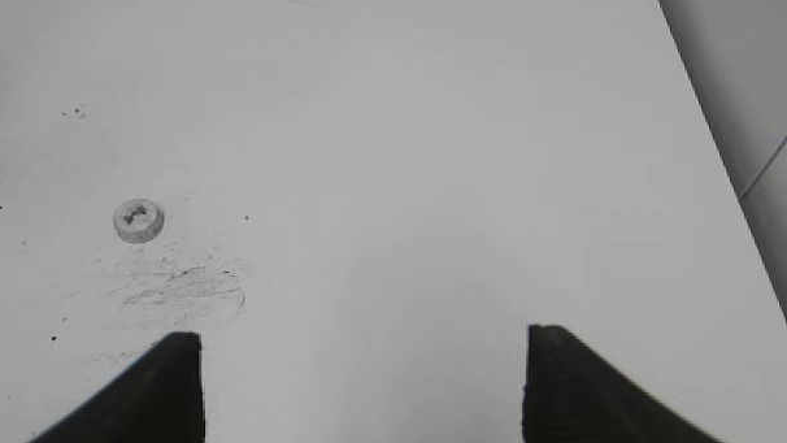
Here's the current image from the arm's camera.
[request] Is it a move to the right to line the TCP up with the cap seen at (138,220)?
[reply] No.
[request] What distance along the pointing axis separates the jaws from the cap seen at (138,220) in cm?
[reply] 29.1cm along the approach axis.
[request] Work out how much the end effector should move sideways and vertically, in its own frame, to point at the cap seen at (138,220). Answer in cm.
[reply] Move 14.5cm to the left and 8.6cm down.
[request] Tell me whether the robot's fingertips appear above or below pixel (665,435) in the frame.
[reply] In the frame, the robot's fingertips are above pixel (665,435).
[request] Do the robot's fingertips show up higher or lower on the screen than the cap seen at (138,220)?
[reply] In the photo, the robot's fingertips appear lower than the cap seen at (138,220).
